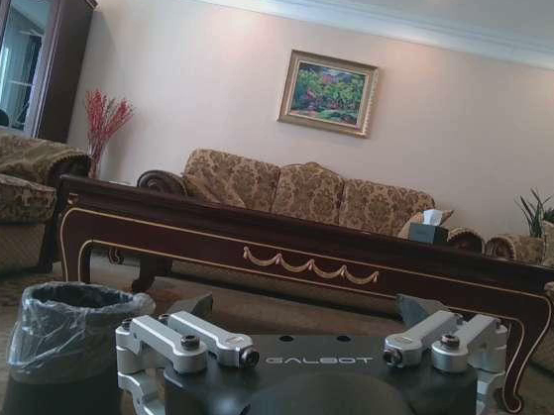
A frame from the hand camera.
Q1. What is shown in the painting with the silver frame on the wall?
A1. The frame is gold rather than silver, and the painting shows a colourful scene with a lot of greenery.

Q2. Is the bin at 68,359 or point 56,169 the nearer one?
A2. The bin at 68,359 is the nearer one.

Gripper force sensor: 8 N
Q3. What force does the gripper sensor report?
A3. 8 N

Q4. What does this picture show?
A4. A robot gripper is in front of a dark wooden table with gold trim in a living room with patterned sofas, a framed painting on the wall and a lined trash can.

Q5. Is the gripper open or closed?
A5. The gripper is open, with its two fingers spread wide apart.

